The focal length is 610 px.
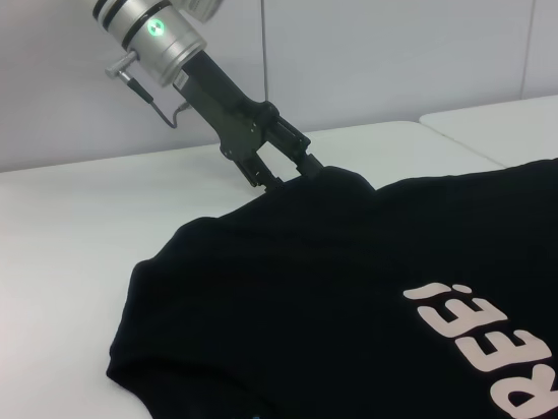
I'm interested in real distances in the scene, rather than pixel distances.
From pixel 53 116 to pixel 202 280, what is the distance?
35.8 centimetres

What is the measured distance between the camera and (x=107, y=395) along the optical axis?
0.37 meters

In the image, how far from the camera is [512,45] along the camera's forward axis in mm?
862

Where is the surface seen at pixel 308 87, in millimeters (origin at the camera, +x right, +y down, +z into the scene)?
(38, -157, 795)

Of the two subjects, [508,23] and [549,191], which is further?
[508,23]

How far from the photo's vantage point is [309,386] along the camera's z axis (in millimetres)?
357

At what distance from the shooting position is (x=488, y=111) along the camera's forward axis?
2.801 feet

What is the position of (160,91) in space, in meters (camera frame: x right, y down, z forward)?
(-0.143, -0.142, 0.739)

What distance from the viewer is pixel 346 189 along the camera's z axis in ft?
1.91

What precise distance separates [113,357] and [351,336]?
0.15 m

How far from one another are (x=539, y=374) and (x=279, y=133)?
0.995ft

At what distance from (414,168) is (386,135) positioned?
11.6 cm

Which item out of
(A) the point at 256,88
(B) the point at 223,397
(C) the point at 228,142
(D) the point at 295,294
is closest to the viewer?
(B) the point at 223,397

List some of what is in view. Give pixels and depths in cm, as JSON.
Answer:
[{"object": "pale wall", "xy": [399, 33], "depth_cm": 80.2}]

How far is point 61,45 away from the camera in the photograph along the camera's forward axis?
0.68 m

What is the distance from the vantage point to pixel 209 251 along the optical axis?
19.41 inches

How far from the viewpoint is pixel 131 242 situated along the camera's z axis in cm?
54.3

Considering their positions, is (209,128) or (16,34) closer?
(16,34)
